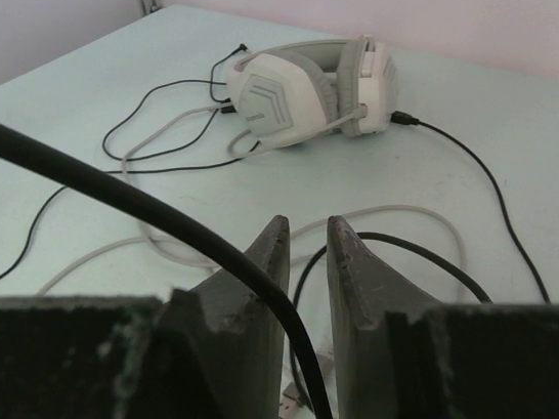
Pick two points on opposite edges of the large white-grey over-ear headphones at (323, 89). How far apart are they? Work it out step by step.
Physical span: about 16.2 cm
Opposite edges: (233, 105), (395, 77)
Span in pixels = sqrt((395 - 233)^2 + (105 - 77)^2) = 164 px
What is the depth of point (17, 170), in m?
0.443
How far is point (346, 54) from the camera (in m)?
0.422
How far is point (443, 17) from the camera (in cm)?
59.6
